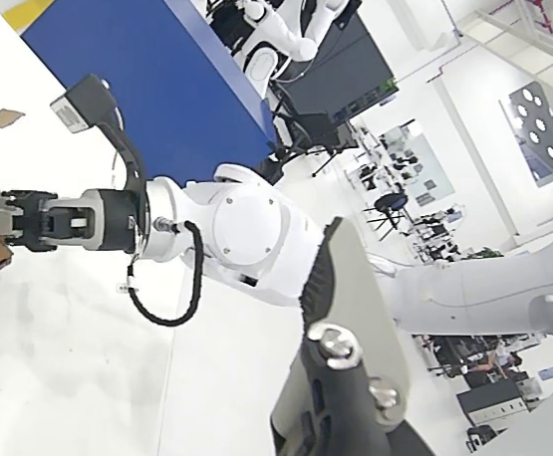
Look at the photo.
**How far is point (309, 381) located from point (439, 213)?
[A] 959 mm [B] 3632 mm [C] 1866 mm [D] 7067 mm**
D

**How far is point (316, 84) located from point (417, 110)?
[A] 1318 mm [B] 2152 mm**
B

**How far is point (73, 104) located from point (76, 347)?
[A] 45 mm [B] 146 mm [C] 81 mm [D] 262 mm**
D

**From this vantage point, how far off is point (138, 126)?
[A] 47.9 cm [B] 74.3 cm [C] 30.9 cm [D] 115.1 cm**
D

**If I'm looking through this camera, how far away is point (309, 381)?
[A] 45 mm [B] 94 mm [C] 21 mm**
B

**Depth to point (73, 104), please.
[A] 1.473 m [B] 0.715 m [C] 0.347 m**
C

